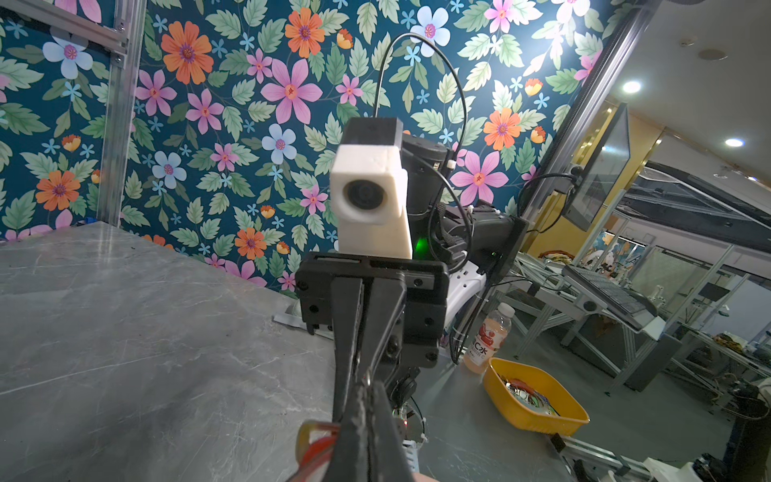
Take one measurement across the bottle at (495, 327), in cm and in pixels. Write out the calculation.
Physical size ≈ 19.9 cm
Endpoints: (470, 369), (509, 305)
Size in pixels = √((509 - 470)² + (369 - 305)²) = 75 px
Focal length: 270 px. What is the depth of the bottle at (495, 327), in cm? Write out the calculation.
Depth = focal length · physical size / size in pixels = 270 · 19.9 / 75 = 71.6 cm
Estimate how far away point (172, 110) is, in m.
0.662
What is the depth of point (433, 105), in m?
0.643
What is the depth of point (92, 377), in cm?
37.6
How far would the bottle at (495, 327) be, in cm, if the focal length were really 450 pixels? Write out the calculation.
Depth = focal length · physical size / size in pixels = 450 · 19.9 / 75 = 119.4 cm
